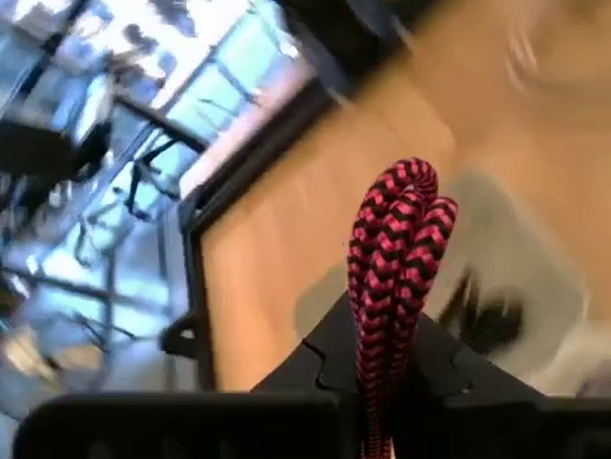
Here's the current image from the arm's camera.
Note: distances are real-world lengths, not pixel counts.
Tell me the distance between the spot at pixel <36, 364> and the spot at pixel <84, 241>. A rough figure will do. 1.4 metres
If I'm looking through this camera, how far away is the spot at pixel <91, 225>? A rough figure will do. 3.5 metres
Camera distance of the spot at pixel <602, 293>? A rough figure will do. 0.3 metres
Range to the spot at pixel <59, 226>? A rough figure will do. 3.5 metres
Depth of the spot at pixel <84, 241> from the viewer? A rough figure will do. 3.5 metres
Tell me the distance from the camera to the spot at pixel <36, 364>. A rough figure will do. 2.3 metres
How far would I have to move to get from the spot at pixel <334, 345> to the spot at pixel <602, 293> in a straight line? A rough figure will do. 0.3 metres
